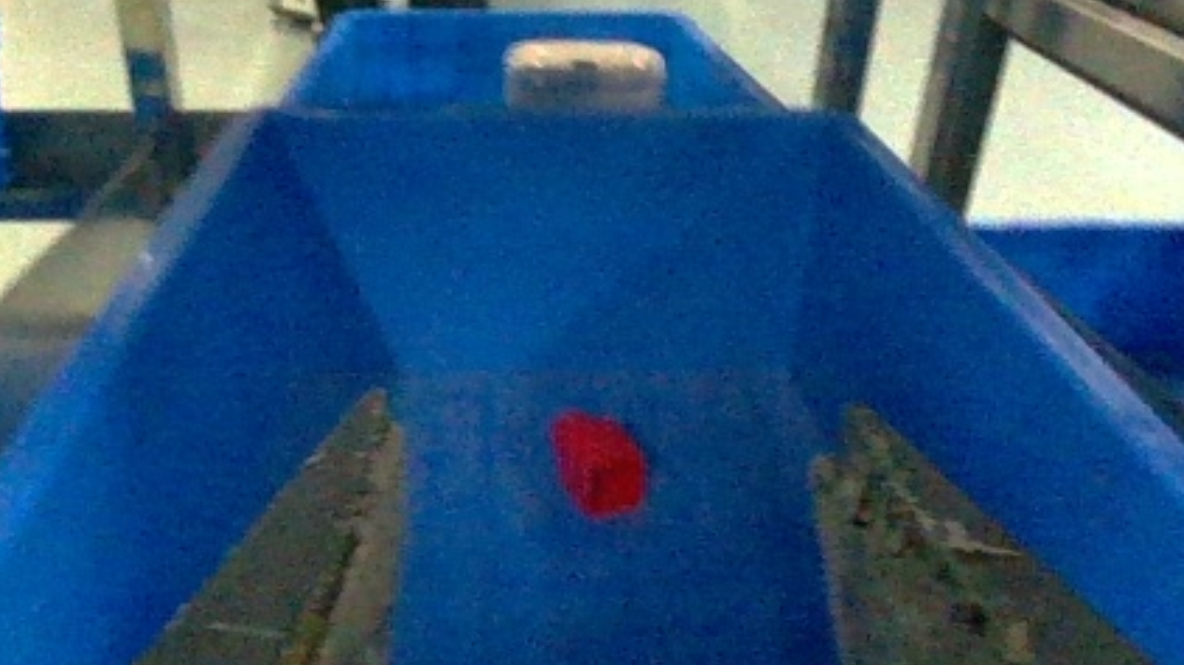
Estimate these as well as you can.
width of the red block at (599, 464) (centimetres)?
About 4.8 cm across.
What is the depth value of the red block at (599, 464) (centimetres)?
I'd say 57.4 cm.
